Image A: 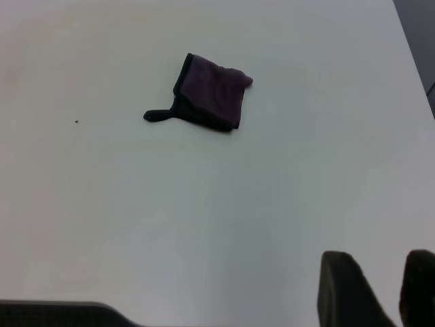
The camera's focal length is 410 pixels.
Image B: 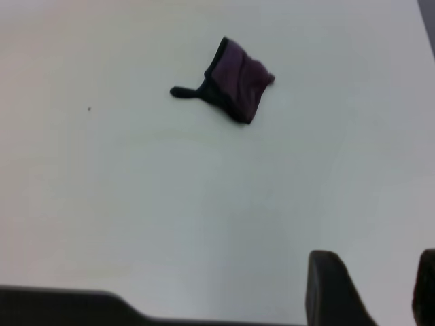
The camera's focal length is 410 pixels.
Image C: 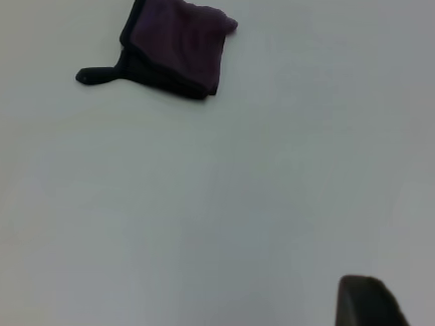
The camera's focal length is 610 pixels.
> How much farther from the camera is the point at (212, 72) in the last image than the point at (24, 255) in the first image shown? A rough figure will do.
4 inches
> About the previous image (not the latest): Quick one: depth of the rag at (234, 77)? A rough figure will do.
23 inches
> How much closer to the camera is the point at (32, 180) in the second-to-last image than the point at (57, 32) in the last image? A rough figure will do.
3 inches
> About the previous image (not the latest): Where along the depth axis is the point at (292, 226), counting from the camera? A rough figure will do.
20 inches
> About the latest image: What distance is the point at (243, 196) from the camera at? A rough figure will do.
21 inches
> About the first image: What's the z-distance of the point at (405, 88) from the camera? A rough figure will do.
25 inches
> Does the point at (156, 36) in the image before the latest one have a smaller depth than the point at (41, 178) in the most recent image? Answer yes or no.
No
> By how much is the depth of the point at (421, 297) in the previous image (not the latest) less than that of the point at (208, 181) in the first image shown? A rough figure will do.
16 inches
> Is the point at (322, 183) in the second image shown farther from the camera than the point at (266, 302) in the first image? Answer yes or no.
Yes
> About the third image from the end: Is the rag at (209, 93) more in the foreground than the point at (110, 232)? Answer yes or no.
No
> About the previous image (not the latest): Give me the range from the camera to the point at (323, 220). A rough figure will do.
20 inches
